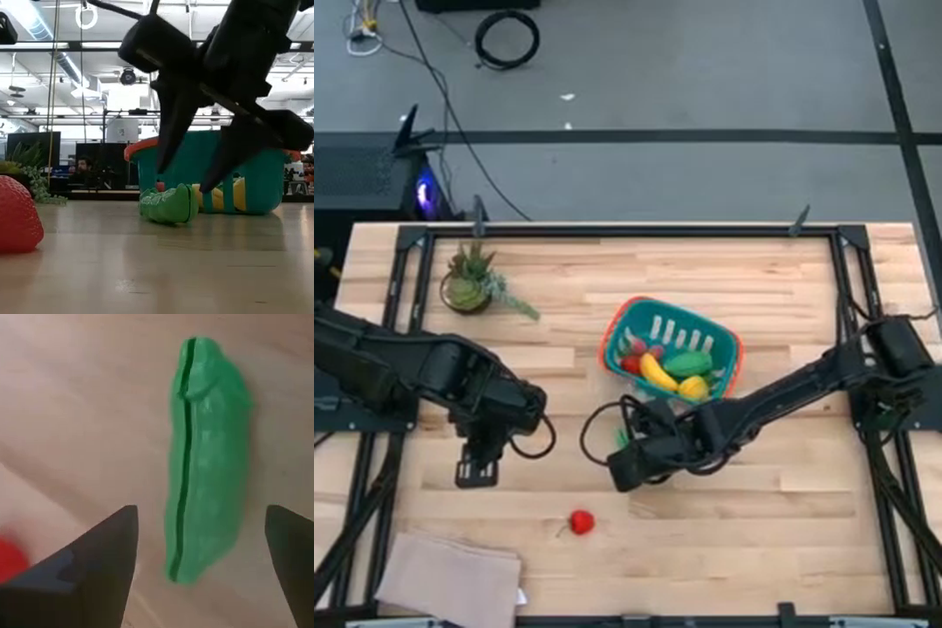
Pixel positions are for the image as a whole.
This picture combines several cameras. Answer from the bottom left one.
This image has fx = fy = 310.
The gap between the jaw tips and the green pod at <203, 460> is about 0.024 metres.
